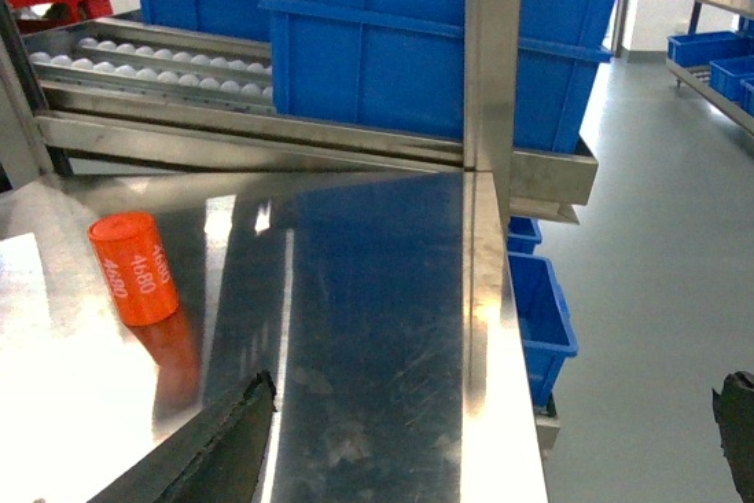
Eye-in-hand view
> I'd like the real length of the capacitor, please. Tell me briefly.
Tip to tip, the capacitor measures about 92mm.
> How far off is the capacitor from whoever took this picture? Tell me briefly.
The camera sees the capacitor at a depth of 422mm.
